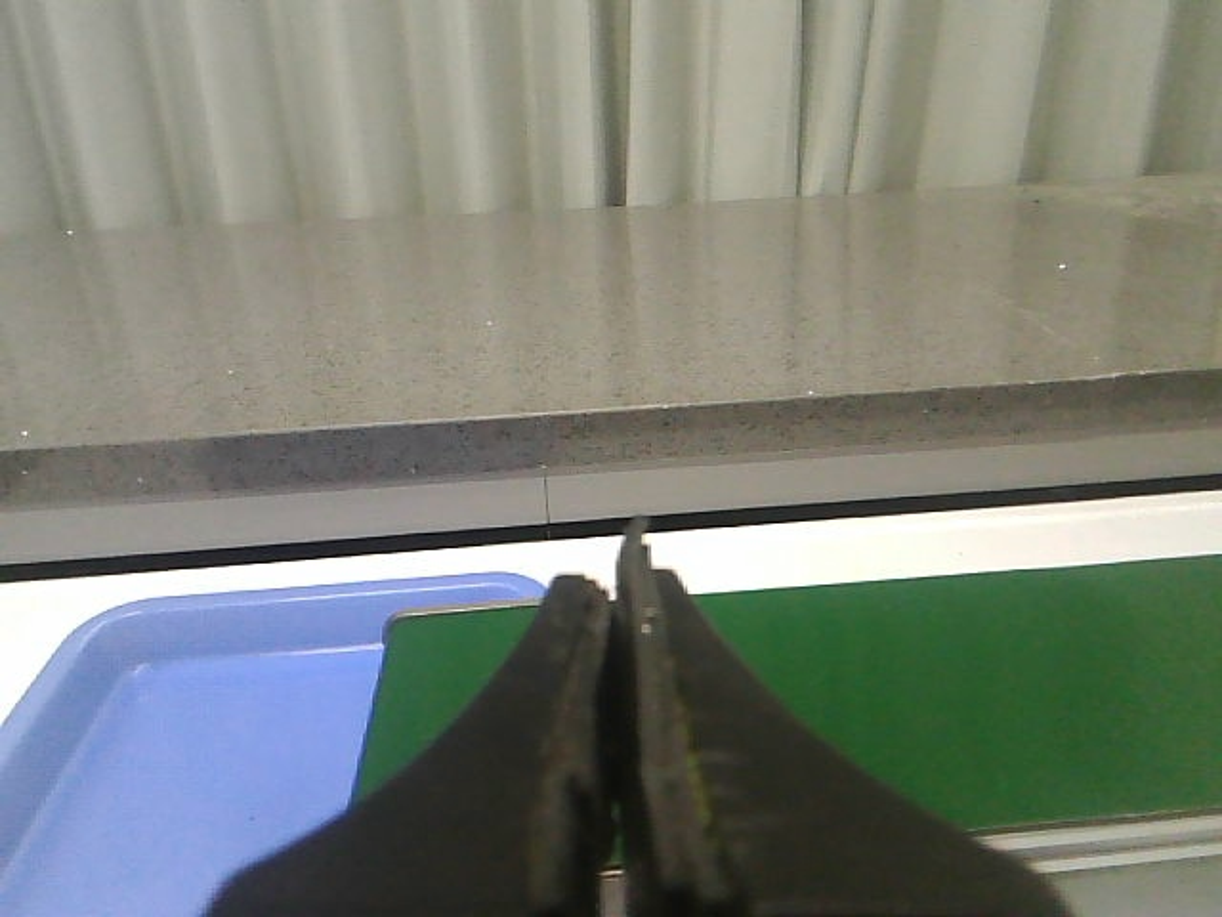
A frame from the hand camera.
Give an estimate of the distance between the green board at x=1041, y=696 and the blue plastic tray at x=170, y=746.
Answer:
Straight line: 41.1 cm.
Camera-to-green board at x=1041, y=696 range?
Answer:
Maybe 38.3 cm.
